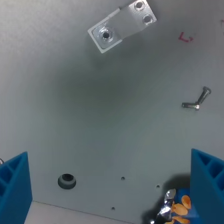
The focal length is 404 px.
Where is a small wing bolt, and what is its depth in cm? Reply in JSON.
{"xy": [203, 95], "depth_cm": 33.1}
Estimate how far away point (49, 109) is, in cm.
33.3
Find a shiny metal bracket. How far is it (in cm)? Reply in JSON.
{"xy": [122, 23], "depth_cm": 29.2}
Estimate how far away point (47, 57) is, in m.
0.32
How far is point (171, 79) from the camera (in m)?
0.32
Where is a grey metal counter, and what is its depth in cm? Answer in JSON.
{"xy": [24, 101], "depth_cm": 33.0}
